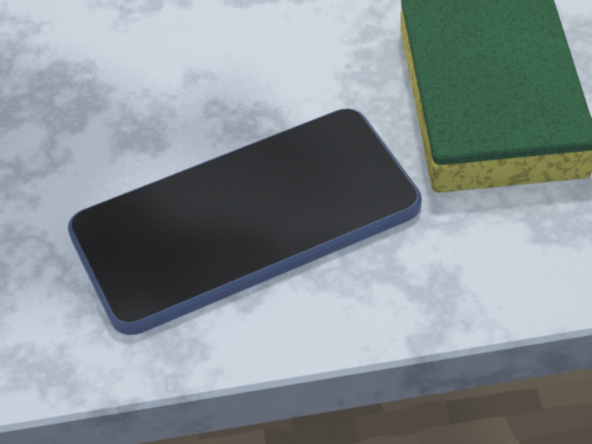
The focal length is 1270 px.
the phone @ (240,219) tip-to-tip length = 0.146 m
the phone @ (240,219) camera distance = 0.552 m
